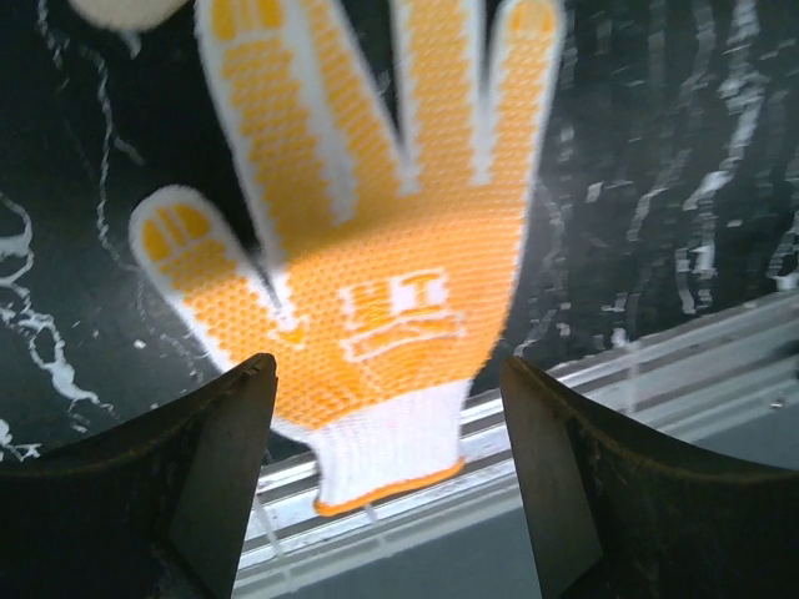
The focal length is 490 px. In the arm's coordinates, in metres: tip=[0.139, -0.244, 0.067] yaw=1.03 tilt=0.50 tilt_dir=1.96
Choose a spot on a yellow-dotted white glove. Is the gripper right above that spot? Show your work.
Yellow-dotted white glove: at (390, 230)
Spot straight below the gripper: (349, 296)
Error right in the picture ~ 0.016 m
Error up in the picture ~ 0.025 m
Picture right, in the arm's axes = (cos(yaw), sin(yaw)) = (cos(1.03), sin(1.03)) = (0.515, 0.857)
Picture up, in the arm's axes = (-sin(yaw), cos(yaw)) = (-0.857, 0.515)
Move = error right * picture right + error up * picture up = 0.016 * (0.515, 0.857) + 0.025 * (-0.857, 0.515) = (-0.013, 0.027) m
Goal = tip + move = (0.139, -0.244) + (-0.013, 0.027) = (0.126, -0.217) m
Length of the move = sqrt((-0.013)**2 + 0.027**2) = 0.030 m
Lined up (within 0.02 m)? 0.030 >= 0.02, so no
